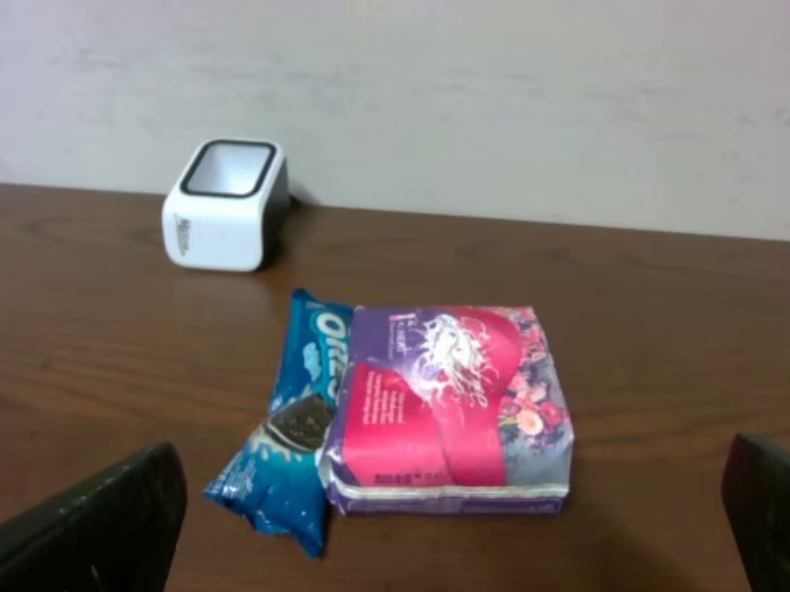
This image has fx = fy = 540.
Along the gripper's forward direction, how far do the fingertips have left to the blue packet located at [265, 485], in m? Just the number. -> 0.116
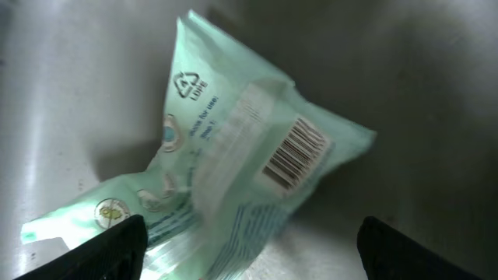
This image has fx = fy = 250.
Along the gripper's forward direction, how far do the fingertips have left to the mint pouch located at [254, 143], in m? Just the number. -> 0.012
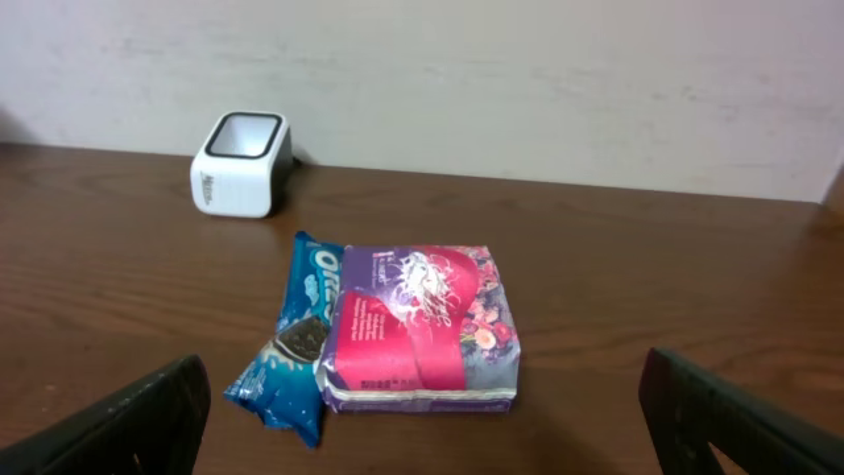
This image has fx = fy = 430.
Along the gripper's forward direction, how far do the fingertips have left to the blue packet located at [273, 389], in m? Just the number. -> 0.116
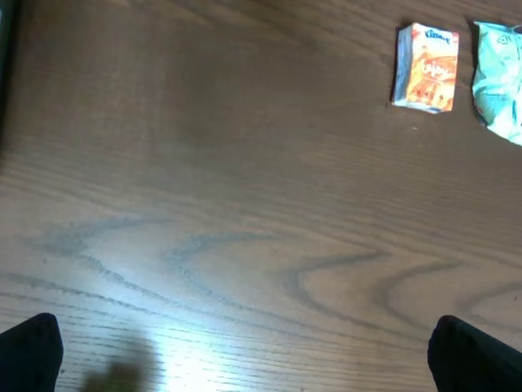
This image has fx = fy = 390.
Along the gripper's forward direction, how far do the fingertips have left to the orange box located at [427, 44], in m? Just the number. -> 0.307
